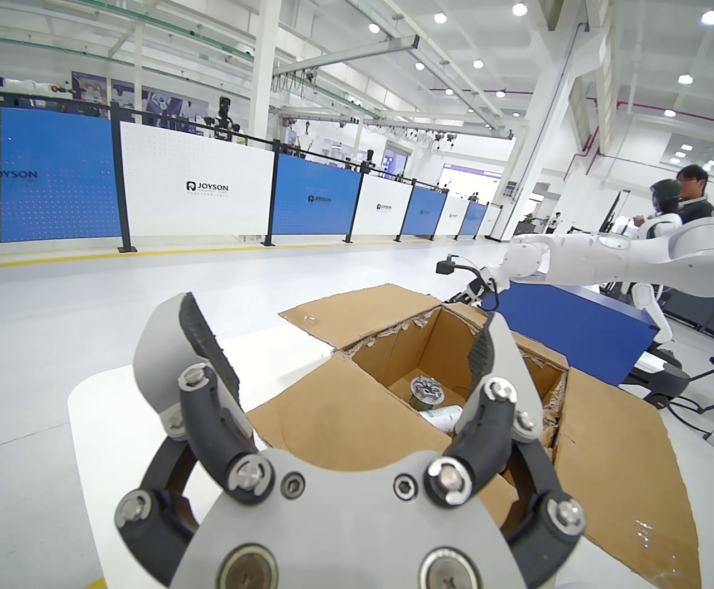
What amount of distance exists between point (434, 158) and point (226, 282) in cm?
828.9

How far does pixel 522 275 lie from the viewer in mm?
583

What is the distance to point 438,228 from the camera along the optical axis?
20.091 ft

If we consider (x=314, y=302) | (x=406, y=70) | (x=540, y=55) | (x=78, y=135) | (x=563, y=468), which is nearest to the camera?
(x=563, y=468)

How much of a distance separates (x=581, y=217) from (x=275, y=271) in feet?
35.245

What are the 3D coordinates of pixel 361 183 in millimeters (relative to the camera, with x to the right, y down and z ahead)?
(213, -1743, 3923)

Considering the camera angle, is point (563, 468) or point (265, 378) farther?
point (265, 378)

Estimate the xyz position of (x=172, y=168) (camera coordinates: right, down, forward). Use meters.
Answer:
(-1.541, -1.171, 2.271)

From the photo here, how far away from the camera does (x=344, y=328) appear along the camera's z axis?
1.180 feet

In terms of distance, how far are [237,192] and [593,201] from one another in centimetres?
1103.2

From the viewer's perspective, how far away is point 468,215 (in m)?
6.856

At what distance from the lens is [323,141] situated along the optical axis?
8.003m

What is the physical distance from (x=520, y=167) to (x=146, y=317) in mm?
8793

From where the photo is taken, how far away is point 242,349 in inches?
20.83

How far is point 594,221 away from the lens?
8359 mm

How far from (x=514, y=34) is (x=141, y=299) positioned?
29.849ft

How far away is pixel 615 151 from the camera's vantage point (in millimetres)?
7857

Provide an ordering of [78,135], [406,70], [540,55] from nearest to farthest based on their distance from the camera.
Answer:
[78,135] → [540,55] → [406,70]

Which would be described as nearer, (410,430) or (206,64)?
(410,430)

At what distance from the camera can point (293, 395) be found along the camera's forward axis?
0.259 meters

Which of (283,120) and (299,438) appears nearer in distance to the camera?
(299,438)

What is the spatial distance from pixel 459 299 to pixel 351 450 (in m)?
0.584

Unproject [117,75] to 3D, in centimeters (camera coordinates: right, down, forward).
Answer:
(-622.5, -615.4, 653.6)
